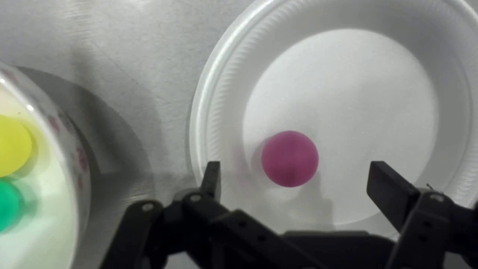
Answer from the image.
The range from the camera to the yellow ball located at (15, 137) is 0.17 m.
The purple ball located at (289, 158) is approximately 0.04 m in width.
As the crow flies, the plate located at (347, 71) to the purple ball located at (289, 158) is 0.08 m.
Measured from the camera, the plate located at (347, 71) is 0.20 m away.
